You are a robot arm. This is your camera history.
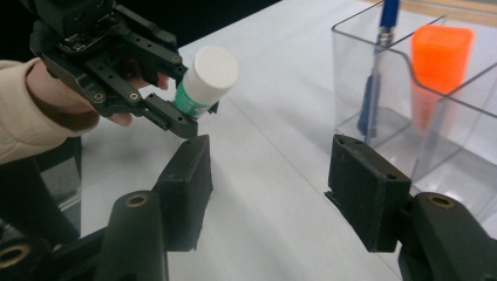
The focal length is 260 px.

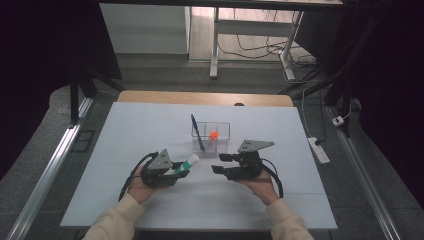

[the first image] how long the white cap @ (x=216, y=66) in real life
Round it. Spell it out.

Four centimetres.

